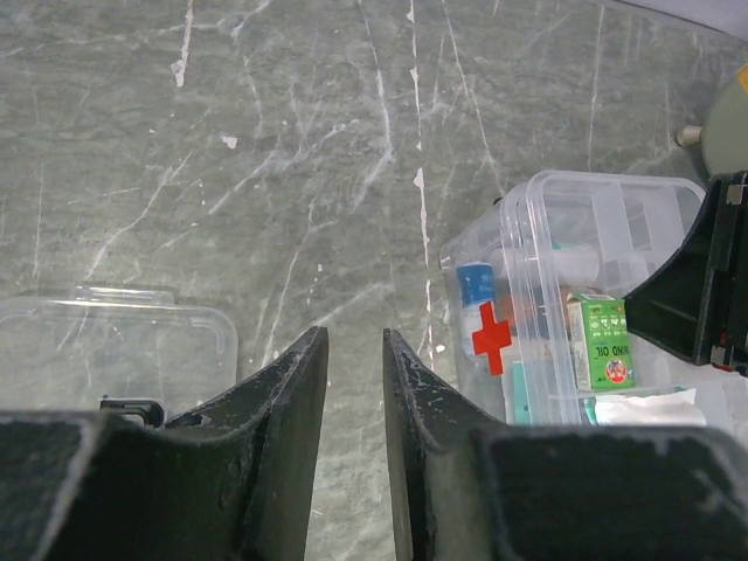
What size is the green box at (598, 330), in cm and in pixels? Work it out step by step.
True size: about 6.2 cm
Opposite edges: (593, 293), (606, 389)
Size in the image = sqrt((606 - 593)^2 + (389 - 293)^2) = 97 px
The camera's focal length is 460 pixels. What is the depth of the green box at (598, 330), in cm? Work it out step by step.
Depth = focal length * true size / size in the image = 460 * 6.2 / 97 = 29.4 cm
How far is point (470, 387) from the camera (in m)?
0.41
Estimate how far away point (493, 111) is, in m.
0.49
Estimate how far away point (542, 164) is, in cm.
49.8
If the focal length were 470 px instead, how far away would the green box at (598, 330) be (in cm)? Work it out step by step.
Depth = focal length * true size / size in the image = 470 * 6.2 / 97 = 30.0 cm
